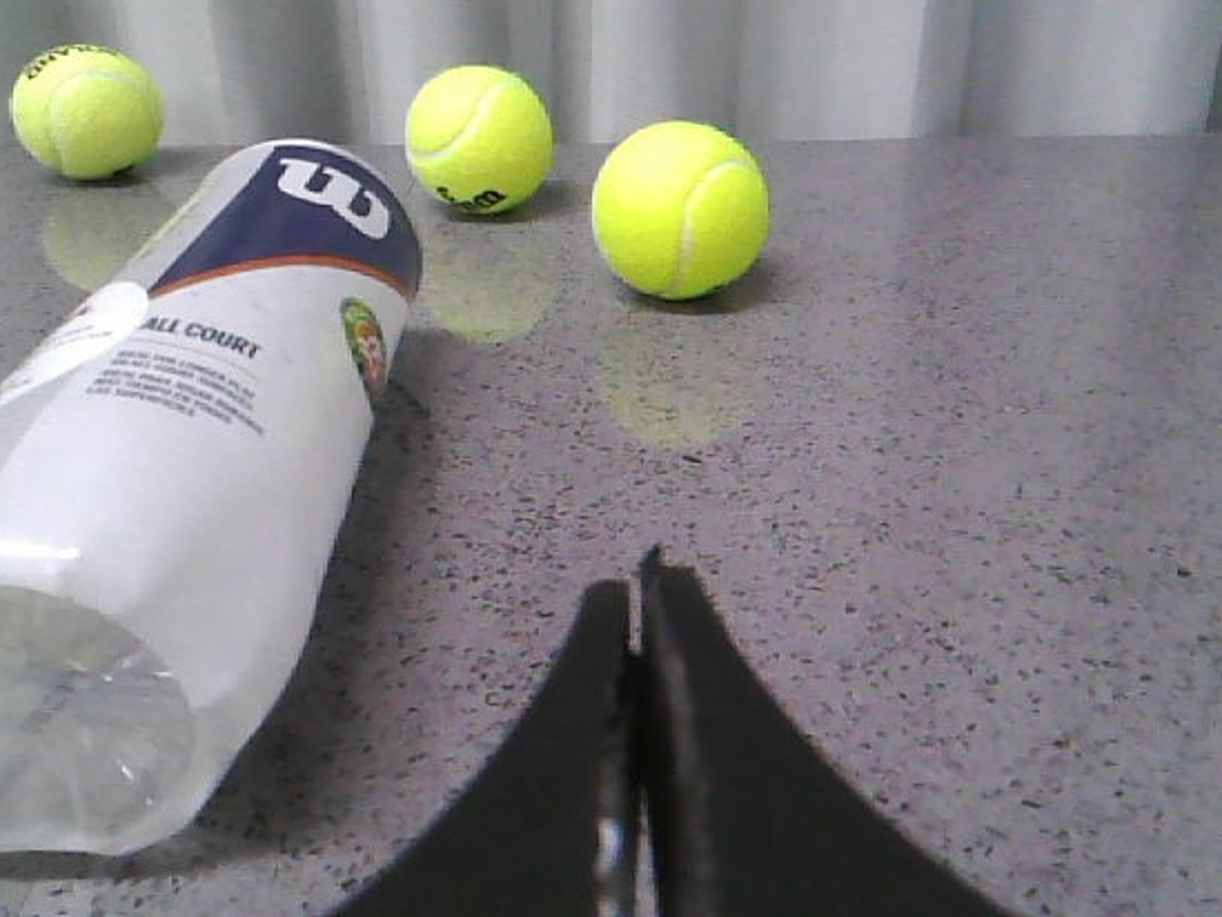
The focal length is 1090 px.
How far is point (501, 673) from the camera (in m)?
0.233
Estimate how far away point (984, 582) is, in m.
0.262
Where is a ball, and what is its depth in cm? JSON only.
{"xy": [479, 125], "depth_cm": 48.0}
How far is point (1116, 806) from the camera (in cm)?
20.2
